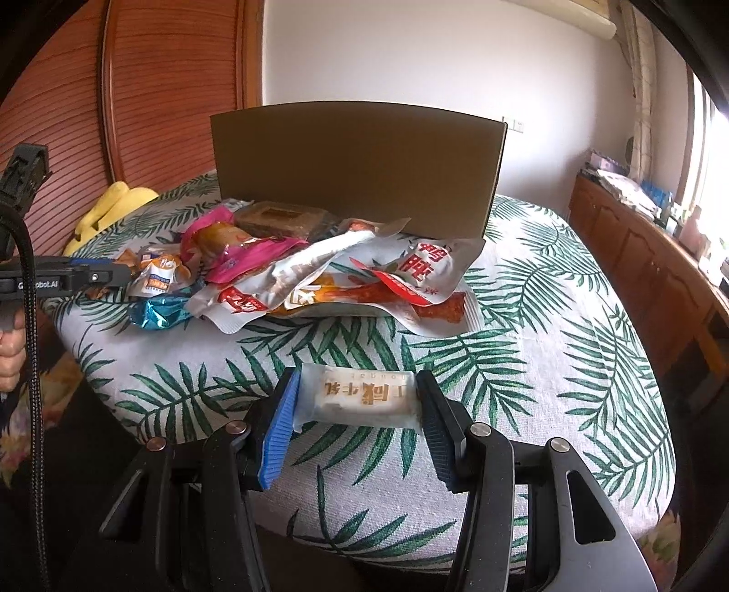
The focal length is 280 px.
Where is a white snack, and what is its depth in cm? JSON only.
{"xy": [332, 395], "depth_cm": 10.4}
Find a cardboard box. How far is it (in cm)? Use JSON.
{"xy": [353, 159], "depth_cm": 22.5}
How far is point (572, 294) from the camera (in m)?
0.20
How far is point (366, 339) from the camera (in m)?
0.16
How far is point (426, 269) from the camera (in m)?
0.17
